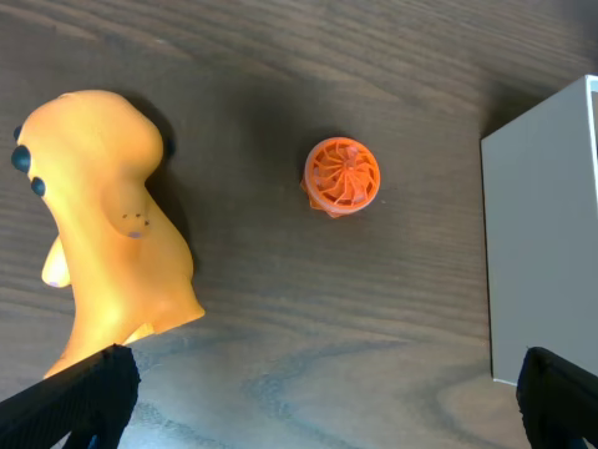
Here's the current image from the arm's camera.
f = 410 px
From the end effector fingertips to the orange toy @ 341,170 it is 18.5cm.
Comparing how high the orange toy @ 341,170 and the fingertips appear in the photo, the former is higher.
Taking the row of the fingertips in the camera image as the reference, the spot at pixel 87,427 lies below it.
